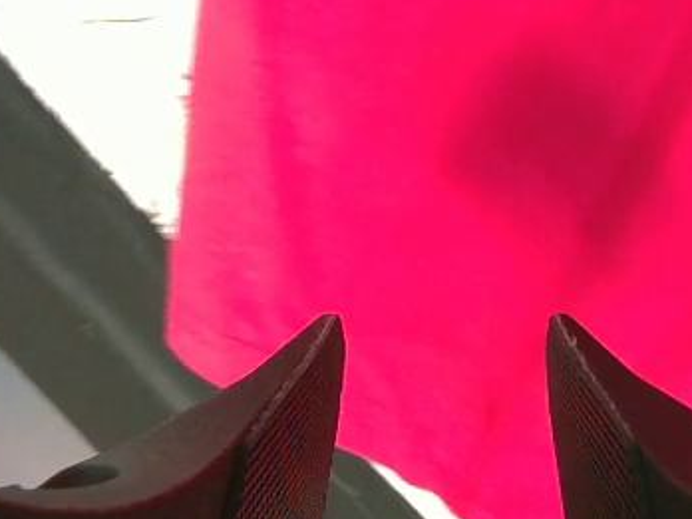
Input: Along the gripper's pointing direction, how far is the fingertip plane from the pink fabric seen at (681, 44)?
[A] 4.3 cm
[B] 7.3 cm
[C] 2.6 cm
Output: A
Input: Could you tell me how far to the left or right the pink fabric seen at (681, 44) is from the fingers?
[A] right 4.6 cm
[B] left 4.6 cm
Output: A
